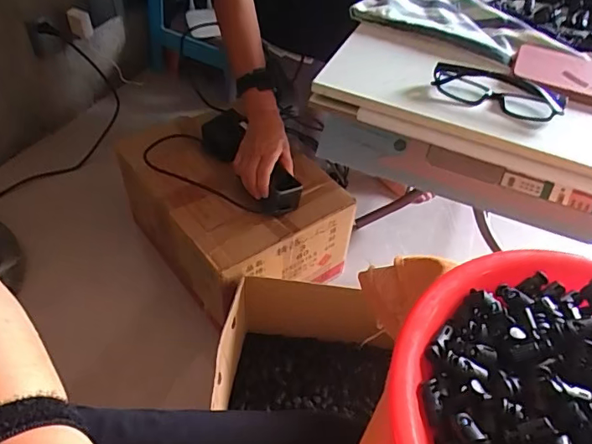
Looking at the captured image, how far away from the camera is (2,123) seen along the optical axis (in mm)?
1074

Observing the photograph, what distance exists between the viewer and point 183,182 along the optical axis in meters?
0.816

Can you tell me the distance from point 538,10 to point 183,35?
86.3 centimetres

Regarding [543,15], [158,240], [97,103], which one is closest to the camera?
[543,15]

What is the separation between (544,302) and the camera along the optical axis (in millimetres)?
361

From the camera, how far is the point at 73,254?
116.2 centimetres

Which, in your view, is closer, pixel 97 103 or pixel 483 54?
pixel 483 54

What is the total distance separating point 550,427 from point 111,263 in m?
1.051

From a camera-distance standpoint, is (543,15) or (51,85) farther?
(51,85)

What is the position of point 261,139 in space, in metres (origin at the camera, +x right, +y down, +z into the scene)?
(-0.056, -0.134, 0.818)

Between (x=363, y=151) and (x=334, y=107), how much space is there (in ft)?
0.364

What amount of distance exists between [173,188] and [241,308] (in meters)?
0.227

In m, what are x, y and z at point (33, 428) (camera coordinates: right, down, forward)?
(-0.111, 0.087, 0.214)

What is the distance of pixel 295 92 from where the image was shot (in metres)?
0.996

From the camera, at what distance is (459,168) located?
24.12 inches

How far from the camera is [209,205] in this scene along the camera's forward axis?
843 mm

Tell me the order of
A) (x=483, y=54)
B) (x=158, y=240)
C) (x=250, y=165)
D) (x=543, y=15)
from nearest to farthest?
(x=483, y=54), (x=543, y=15), (x=250, y=165), (x=158, y=240)

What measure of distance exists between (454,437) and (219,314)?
1.931ft

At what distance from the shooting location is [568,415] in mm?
295

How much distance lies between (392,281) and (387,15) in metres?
0.378

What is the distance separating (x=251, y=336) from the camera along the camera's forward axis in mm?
882

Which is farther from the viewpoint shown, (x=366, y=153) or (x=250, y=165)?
(x=250, y=165)

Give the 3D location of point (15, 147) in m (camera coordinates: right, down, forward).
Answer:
(-0.625, -0.167, 1.126)
